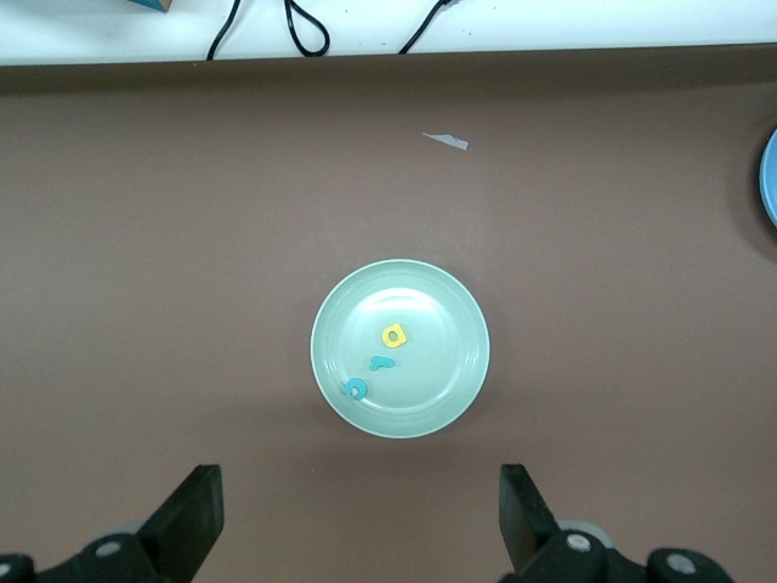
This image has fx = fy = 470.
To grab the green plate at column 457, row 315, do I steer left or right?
Hmm, right.
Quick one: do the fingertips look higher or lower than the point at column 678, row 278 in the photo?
The fingertips are lower in the photo.
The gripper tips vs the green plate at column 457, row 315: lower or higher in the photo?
In the photo, the gripper tips appear lower than the green plate at column 457, row 315.
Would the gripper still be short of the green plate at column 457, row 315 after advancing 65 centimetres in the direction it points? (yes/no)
No.
